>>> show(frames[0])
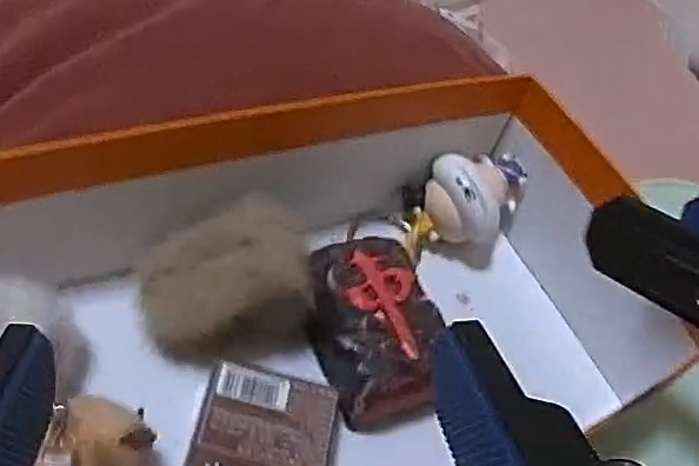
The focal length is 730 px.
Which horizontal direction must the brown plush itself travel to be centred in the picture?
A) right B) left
A
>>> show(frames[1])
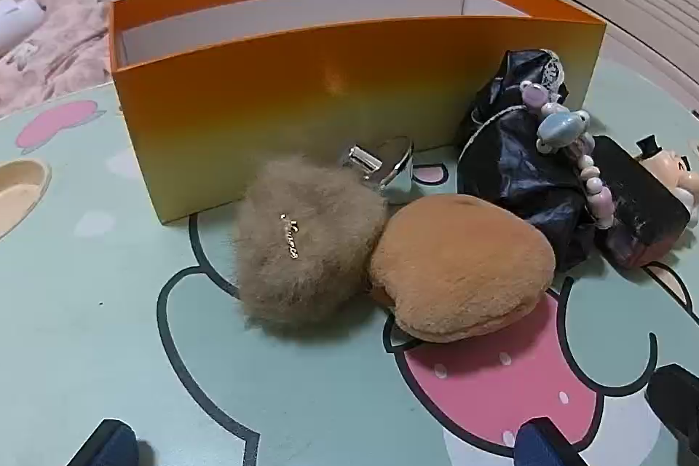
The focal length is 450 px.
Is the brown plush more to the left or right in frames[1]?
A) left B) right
B
